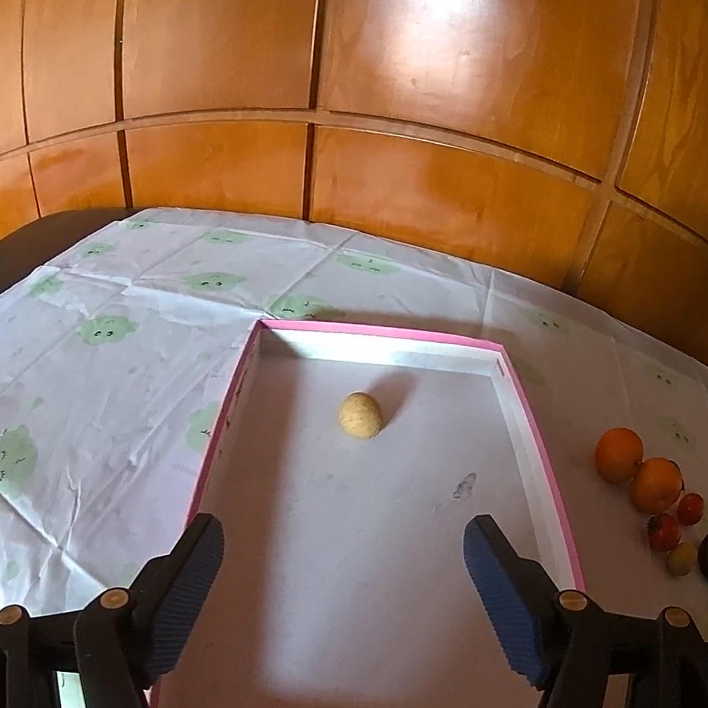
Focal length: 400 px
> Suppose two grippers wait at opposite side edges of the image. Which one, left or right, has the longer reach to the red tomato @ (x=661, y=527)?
left
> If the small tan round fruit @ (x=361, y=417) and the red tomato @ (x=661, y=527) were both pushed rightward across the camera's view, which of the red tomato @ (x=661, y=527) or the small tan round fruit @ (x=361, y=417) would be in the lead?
the red tomato
